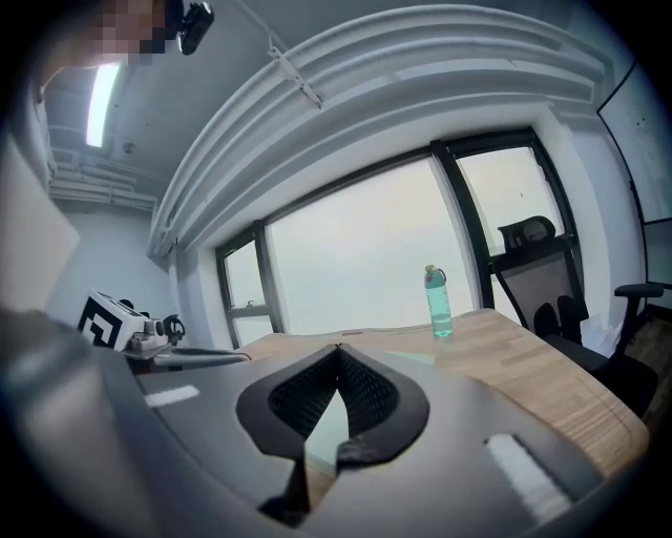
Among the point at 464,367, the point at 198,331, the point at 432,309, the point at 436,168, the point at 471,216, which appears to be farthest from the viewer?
the point at 198,331

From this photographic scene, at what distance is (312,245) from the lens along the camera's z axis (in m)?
1.296

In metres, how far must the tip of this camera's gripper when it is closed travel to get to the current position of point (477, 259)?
1.049

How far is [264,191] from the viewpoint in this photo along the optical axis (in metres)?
1.073

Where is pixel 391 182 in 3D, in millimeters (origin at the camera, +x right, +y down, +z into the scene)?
(372, -601, 1028)

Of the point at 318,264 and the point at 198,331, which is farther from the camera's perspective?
the point at 198,331

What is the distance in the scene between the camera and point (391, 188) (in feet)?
3.379

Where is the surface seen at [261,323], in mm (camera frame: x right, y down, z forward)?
(-823, 610, 1528)

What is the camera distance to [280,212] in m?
1.376

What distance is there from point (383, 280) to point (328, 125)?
1108 millimetres

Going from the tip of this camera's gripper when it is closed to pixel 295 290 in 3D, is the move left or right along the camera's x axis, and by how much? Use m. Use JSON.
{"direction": "left", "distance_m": 0.386}

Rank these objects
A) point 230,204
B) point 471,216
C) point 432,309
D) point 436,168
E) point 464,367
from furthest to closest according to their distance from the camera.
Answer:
point 230,204
point 436,168
point 471,216
point 432,309
point 464,367

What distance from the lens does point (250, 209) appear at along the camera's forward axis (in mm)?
1221

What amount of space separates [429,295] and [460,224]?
0.644 m

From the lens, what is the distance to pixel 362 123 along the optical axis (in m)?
0.756

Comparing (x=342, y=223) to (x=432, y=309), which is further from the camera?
(x=342, y=223)

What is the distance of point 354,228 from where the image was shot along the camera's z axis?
1.148 metres

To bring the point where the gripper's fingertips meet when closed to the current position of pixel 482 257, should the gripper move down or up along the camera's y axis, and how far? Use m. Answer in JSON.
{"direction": "up", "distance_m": 0.100}

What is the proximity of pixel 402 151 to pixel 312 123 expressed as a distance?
633mm

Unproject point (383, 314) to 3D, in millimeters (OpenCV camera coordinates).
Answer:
(315, 347, 1071)

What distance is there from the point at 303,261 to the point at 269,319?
2.378 feet

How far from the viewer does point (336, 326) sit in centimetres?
122.2

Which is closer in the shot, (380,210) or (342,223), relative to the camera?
(380,210)

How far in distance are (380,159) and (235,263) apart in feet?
6.092

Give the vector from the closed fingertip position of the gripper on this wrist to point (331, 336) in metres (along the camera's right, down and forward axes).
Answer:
(-0.037, 0.335, 0.713)

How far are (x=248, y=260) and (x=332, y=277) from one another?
1034mm

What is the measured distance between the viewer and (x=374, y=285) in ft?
3.593
